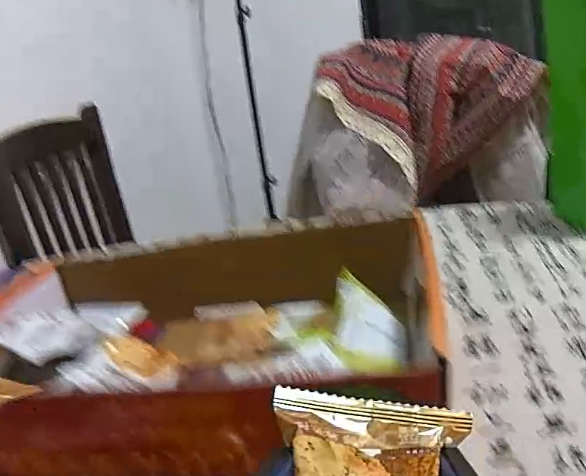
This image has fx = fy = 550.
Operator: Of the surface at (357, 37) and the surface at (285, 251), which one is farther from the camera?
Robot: The surface at (357, 37)
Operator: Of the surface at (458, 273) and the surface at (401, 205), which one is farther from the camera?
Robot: The surface at (401, 205)
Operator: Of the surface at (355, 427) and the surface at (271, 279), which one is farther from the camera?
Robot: The surface at (271, 279)
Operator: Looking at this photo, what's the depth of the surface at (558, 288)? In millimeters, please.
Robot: 402 millimeters
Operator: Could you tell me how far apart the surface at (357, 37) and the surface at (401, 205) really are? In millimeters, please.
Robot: 1025 millimeters
